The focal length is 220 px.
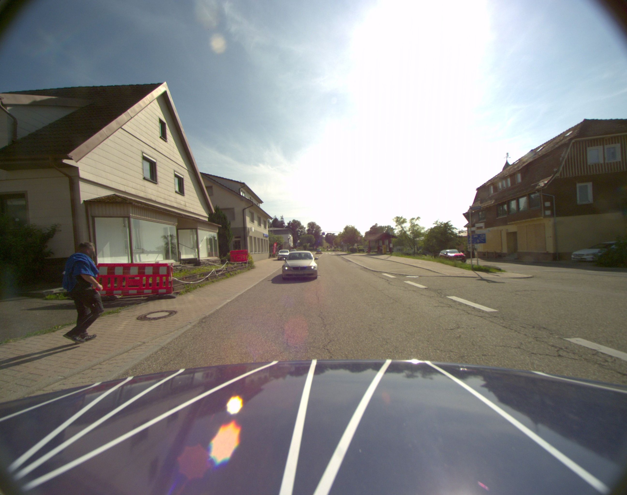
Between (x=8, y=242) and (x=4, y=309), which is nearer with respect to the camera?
(x=4, y=309)

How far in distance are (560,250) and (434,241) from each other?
26.0 m

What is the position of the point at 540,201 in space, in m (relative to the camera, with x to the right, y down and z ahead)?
(20.48, -4.36, 20.02)

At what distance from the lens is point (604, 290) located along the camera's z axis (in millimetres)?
8231

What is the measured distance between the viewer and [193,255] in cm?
1476

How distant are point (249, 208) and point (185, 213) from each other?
11.4 meters

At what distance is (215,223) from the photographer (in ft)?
61.7

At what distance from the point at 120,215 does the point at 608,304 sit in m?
16.0

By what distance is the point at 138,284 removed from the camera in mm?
8460

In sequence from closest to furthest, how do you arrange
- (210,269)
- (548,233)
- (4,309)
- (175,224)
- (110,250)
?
(4,309), (110,250), (175,224), (210,269), (548,233)

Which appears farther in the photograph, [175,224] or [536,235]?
[536,235]

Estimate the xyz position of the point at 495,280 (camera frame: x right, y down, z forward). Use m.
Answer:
(8.71, 1.45, 10.64)

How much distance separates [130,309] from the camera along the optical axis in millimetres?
6316

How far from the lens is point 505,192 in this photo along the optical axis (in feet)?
85.2

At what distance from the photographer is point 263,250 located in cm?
3209

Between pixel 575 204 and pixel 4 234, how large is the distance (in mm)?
34698

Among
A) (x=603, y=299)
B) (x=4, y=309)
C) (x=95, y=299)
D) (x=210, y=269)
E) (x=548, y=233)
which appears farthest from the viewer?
(x=548, y=233)

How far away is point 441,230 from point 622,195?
2636cm

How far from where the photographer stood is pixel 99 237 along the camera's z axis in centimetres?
825

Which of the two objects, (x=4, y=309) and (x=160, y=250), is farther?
(x=160, y=250)

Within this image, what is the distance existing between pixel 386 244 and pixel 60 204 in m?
33.9

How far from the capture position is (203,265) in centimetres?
1374

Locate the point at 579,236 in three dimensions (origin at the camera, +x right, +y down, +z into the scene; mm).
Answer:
(23061, -1191, 19185)
